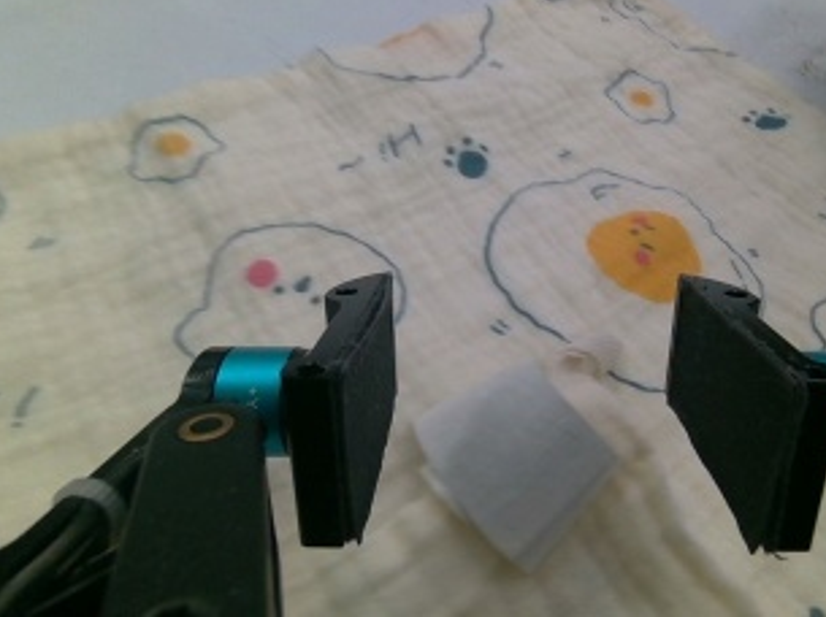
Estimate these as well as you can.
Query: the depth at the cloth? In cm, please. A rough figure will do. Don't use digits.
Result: twenty centimetres
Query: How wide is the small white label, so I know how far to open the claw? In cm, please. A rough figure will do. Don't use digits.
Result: four centimetres
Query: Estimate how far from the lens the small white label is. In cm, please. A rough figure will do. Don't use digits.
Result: fourteen centimetres
